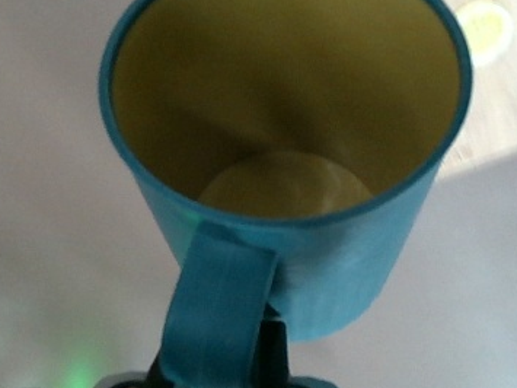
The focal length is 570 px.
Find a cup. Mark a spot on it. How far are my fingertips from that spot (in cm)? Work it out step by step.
Where the fingertips would meet: at (226, 373), depth ≈ 16.4 cm
Cup: at (284, 80), depth ≈ 18.3 cm
Forward = object depth - fingertip depth = 18.3 - 16.4 = 1.9 cm
Right of the fingertips ≈ 1.8 cm
Down from the fingertips ≈ -8.8 cm
Total distance = sqrt(forward^2 + right^2 + down^2) = sqrt(1.9^2 + 1.8^2 + (-8.8)^2) = 9.2 cm
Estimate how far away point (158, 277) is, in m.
0.728
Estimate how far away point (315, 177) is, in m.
0.210
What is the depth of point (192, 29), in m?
0.159
